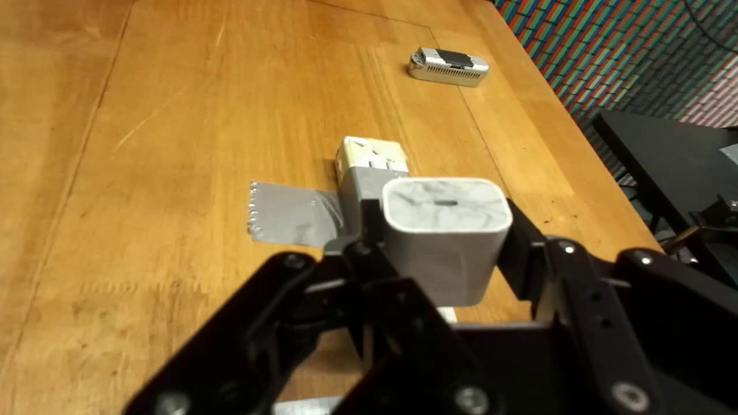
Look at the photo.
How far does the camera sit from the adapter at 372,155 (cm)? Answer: about 29.2 cm
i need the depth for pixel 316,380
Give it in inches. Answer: about 8.3 in
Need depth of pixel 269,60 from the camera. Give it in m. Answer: about 0.374 m
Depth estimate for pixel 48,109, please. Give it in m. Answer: about 0.265 m
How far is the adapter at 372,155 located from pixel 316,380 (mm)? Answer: about 149 mm
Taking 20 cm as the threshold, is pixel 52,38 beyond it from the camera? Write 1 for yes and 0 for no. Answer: 1
